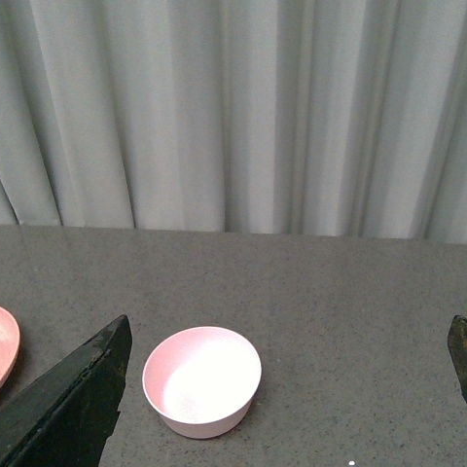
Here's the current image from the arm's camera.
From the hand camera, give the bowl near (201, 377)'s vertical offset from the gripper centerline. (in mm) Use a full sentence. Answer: Looking through the wrist camera, the vertical separation between the gripper's forward line and the bowl is 287 mm down.
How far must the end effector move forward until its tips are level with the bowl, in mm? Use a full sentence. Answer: The along-axis distance from the fingertips to the bowl works out to 225 mm.
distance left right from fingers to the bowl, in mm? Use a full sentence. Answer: Measured sideways from the fingers, the position of the bowl is 64 mm to the left.
